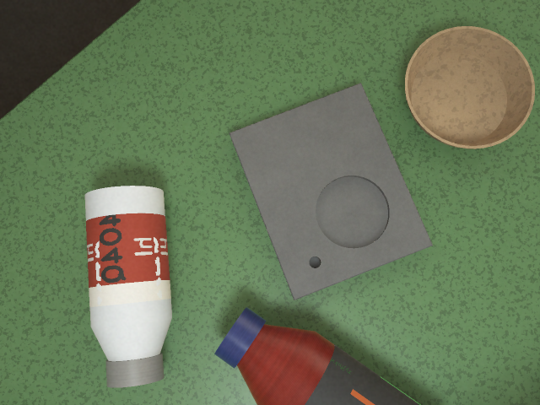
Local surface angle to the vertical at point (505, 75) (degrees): 24
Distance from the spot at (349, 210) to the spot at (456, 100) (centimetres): 9.6
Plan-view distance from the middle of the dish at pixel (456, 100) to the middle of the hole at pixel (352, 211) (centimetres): 9.8
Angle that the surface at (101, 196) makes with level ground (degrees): 17
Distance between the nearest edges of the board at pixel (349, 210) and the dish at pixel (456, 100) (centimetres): 1.9
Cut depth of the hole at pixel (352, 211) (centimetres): 0.4
